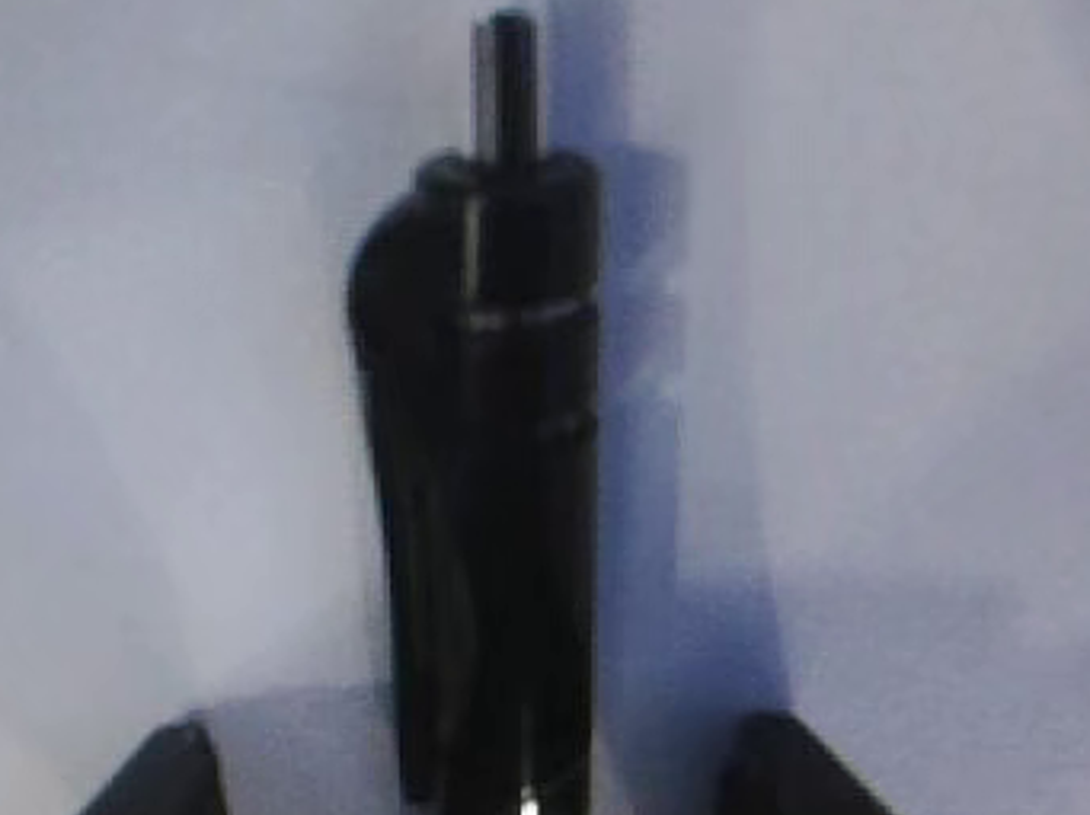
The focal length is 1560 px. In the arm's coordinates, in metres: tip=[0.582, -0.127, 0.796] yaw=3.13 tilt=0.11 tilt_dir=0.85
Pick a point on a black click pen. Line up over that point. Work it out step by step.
Black click pen: at (487, 691)
Where the gripper would land: (461, 768)
Offset right in the picture ≈ 0.002 m
Offset up in the picture ≈ 0.015 m
Picture right, in the arm's axes = (cos(yaw), sin(yaw)) = (cos(3.13), sin(3.13)) = (-1.000, 0.012)
Picture up, in the arm's axes = (-sin(yaw), cos(yaw)) = (-0.012, -1.000)
Move = offset right * picture right + offset up * picture up = 0.002 * (-1.000, 0.012) + 0.015 * (-0.012, -1.000) = (-0.002, -0.015) m
Target = tip + move = (0.582, -0.127) + (-0.002, -0.015) = (0.580, -0.142) m
Length of the move = sqrt((-0.002)^2 + (-0.015)^2) = 0.015 m
Lined up to begin with (within 0.02 m)? 0.015 < 0.02, so yes
